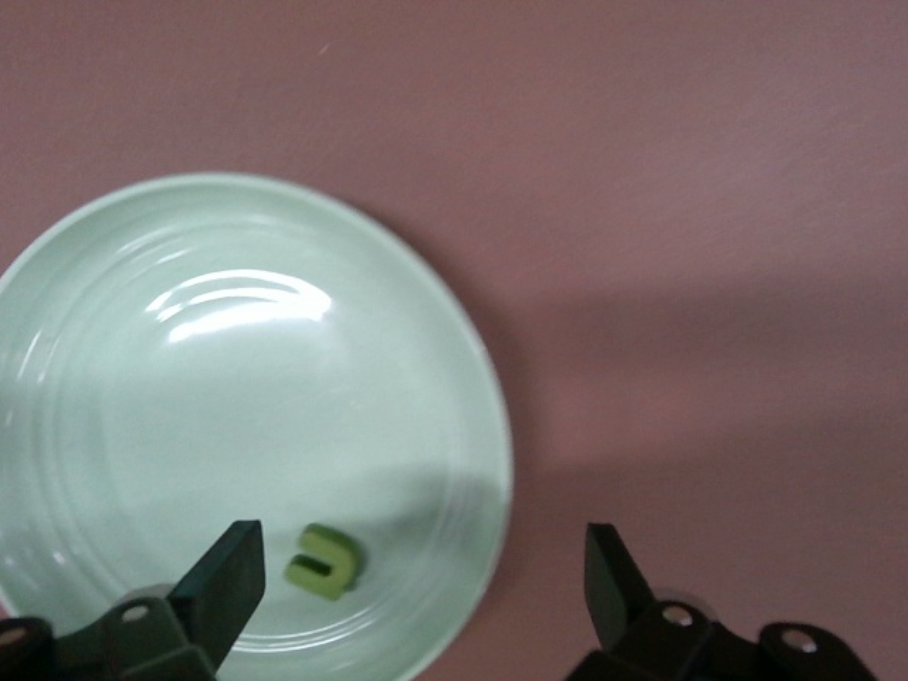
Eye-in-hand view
forward gap from the fingertips along the gripper's axis to the pale mint-green plate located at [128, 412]	5 centimetres.
finger-to-green foam u-shaped letter gap	6 centimetres.
the pale mint-green plate vertical displacement from end effector boresight, wrist camera	3 centimetres up.
the pale mint-green plate horizontal side vs hand	Left.
